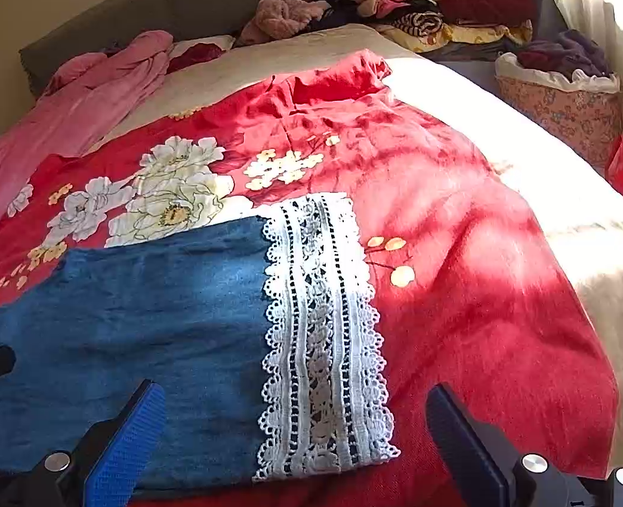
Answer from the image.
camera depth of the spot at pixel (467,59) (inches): 54.4
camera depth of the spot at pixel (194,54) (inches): 61.5
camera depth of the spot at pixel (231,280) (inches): 10.3
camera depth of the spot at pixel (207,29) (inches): 67.6
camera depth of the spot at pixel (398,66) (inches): 27.6
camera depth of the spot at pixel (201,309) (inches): 9.8
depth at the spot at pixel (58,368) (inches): 9.2
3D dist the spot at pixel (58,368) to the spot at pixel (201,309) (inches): 5.4
